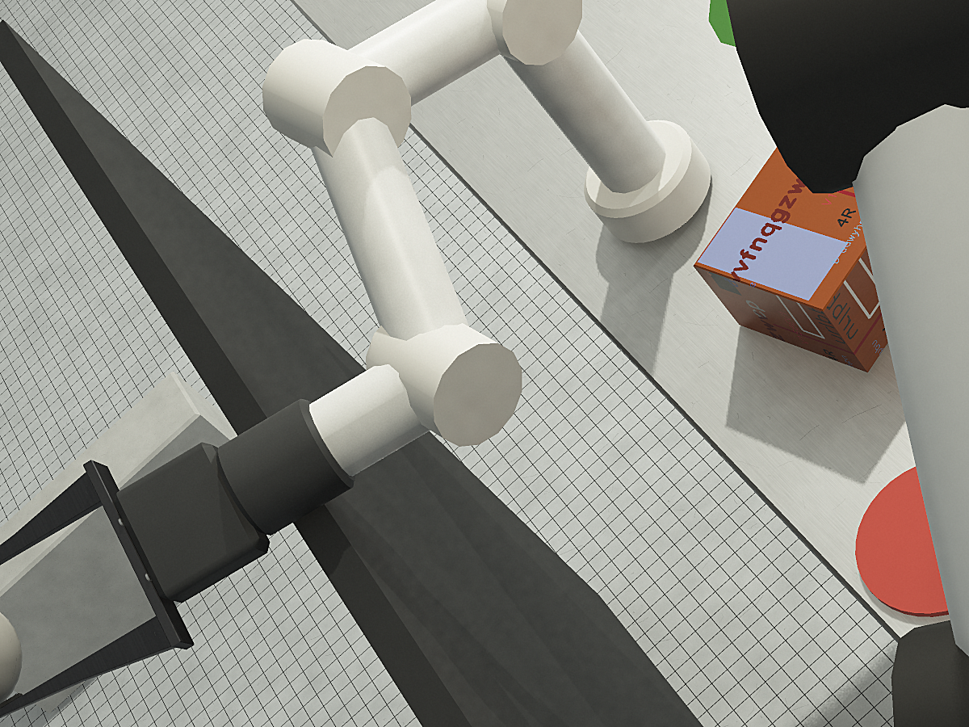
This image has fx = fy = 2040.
- Please tell me the depth of the spot at pixel (794, 130) as seen from the camera.
- 65.3 centimeters
- Tell me how far into the scene the spot at pixel (403, 71) sits, measured from the camera.
- 112.0 centimeters
- Is the camera more than 62 centimeters away from the spot at pixel (862, 254)?
- yep
